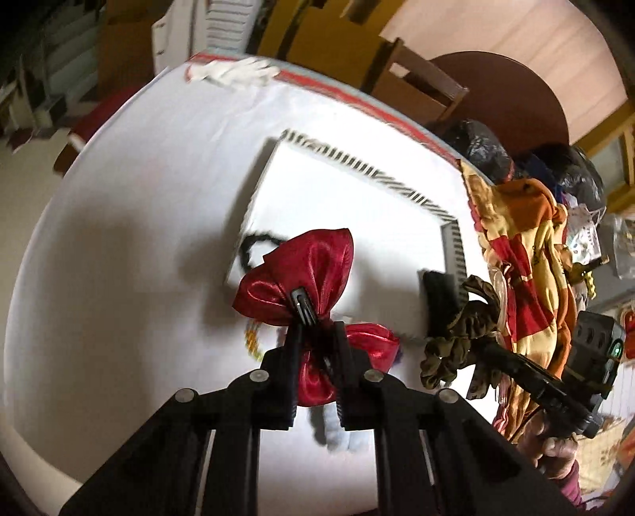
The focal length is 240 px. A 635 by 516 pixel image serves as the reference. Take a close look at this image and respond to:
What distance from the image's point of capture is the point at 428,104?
77.7 centimetres

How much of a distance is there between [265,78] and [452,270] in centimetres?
49.0

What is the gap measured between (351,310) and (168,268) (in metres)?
0.201

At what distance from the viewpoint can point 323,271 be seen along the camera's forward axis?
125 mm

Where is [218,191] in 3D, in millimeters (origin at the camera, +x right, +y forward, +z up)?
(-116, 258, 88)

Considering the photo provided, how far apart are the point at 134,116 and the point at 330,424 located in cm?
48.1

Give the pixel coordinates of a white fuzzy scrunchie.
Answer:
(337, 428)

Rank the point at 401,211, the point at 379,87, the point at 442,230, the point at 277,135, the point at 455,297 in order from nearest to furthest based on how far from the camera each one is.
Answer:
the point at 455,297 → the point at 277,135 → the point at 401,211 → the point at 442,230 → the point at 379,87

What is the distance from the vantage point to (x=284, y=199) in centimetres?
28.7

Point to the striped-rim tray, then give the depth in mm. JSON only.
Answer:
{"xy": [397, 186], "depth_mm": 348}

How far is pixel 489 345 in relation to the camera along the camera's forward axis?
16.7 centimetres

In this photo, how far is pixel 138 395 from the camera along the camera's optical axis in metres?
0.154

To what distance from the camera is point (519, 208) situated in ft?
1.686

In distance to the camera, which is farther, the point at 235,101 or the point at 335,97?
the point at 335,97

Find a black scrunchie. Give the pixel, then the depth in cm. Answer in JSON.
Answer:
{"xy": [254, 242], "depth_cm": 24.0}

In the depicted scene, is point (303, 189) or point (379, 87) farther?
point (379, 87)

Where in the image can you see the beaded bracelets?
[251,337]

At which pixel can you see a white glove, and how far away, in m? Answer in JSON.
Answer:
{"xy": [234, 73], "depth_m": 0.342}

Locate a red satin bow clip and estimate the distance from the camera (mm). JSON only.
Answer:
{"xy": [305, 261], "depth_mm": 123}

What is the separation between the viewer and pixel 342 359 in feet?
0.302

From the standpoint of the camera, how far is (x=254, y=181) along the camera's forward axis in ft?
0.926

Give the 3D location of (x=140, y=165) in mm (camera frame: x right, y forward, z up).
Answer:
(-221, 225, 126)

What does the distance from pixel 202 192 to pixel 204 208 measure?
2.3 centimetres
